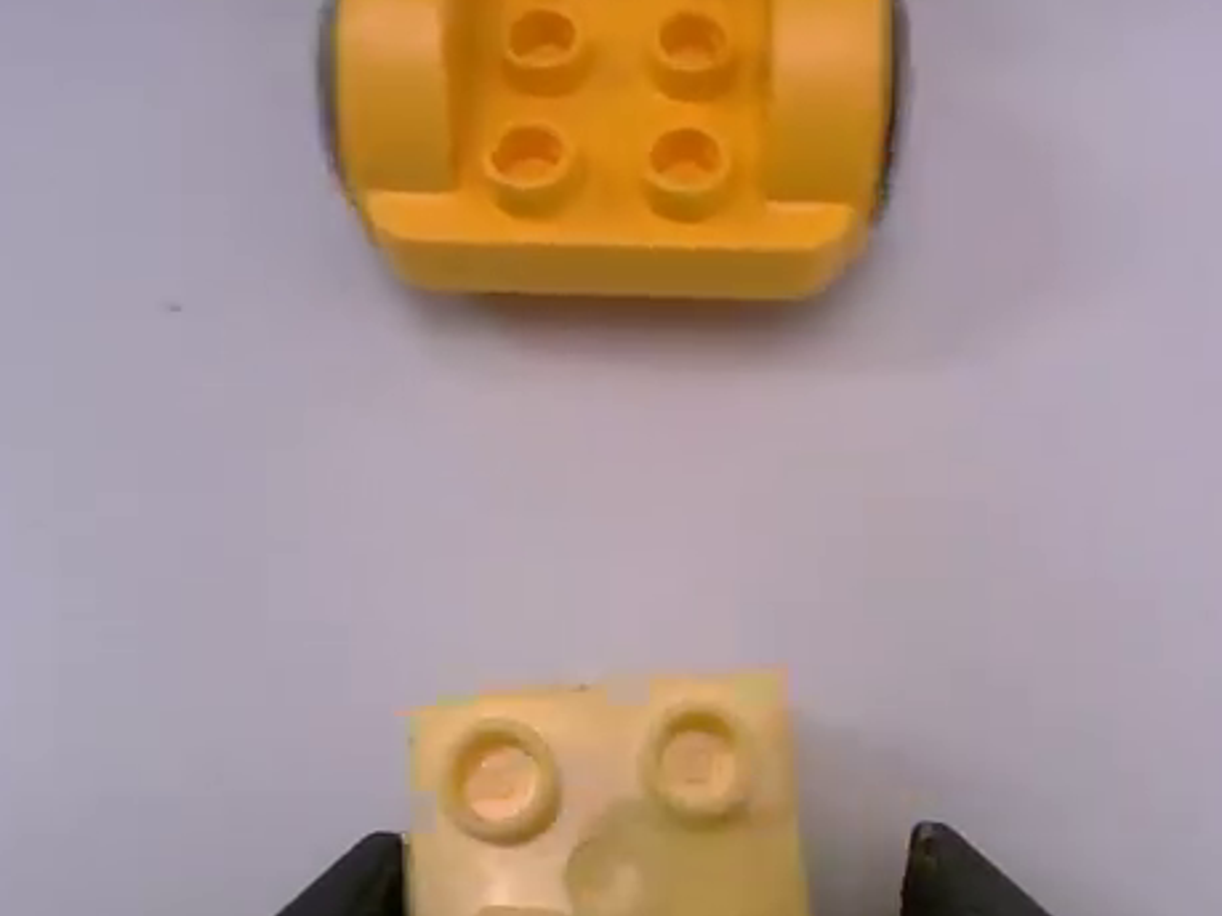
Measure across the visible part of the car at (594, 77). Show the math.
Actual size ≈ 5.8 cm
Edges: (320, 77), (898, 77)
Size in pixels = 898 − 320 = 578 px
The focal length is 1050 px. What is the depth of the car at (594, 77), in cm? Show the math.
Depth = focal length × actual size ÷ size in pixels = 1050 × 5.8 ÷ 578 = 10.5 cm
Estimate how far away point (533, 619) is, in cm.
11.1
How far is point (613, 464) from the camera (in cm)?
11.8
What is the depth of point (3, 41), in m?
0.143
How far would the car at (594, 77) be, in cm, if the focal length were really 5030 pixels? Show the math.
Depth = focal length × actual size ÷ size in pixels = 5030 × 5.8 ÷ 578 = 50.5 cm
